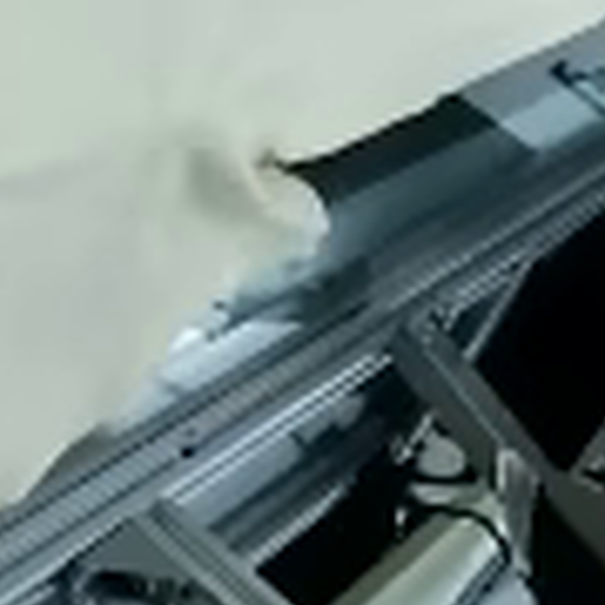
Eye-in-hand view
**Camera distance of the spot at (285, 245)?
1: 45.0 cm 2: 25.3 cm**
1

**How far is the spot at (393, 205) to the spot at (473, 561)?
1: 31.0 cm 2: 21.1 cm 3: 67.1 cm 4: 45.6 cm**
1

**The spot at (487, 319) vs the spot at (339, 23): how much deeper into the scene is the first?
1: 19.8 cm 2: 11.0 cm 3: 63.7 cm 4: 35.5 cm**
4

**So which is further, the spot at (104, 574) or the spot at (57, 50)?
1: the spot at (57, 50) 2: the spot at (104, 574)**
2

